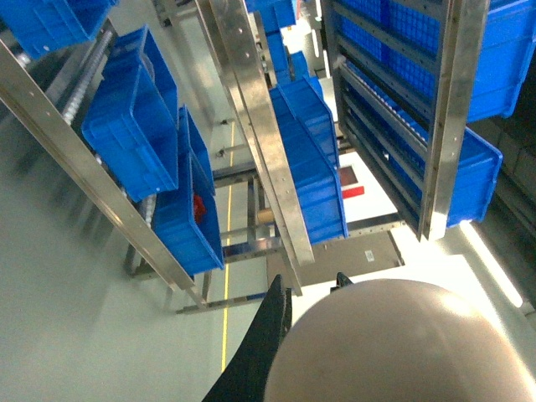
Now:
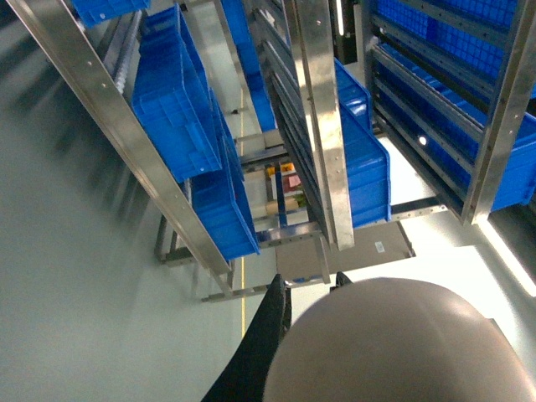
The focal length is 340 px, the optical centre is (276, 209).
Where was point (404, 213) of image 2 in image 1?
[367, 228]
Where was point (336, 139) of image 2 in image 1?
[280, 161]
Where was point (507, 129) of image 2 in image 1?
[449, 151]
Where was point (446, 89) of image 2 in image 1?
[400, 109]
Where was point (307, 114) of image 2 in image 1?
[249, 138]
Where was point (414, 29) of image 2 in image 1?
[372, 50]
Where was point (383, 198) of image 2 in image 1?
[338, 216]
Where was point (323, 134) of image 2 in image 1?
[267, 157]
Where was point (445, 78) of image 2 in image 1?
[398, 99]
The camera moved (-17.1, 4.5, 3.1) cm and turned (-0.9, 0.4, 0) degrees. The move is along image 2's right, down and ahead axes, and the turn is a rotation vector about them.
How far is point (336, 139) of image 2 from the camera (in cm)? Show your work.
In image 1: (280, 161)
Lens distortion: small
Corrected for the turn = (280, 161) rotated by (0.9, -0.4, 0) degrees = (278, 156)
Parallax in x = 278 - 336 = -58 px
Pixels from centre = 278 - 276 = 2 px
Depth = (focal length * move right - pixels from centre * move ahead) / parallax = (340 * (-17.1) - 2 * 3.1) / (-58) = (-5814 - 6.2) / (-58) = -5820.2 / (-58) = 100.3 cm
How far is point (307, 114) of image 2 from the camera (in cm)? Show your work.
In image 1: (249, 138)
Lens distortion: small
Corrected for the turn = (249, 138) rotated by (0.9, -0.4, 0) degrees = (247, 132)
Parallax in x = 247 - 307 = -60 px
Pixels from centre = 247 - 276 = -29 px
Depth = (focal length * move right - pixels from centre * move ahead) / parallax = (340 * (-17.1) - (-29) * 3.1) / (-60) = (-5814 - (-89.9)) / (-60) = -5724.1 / (-60) = 95.4 cm
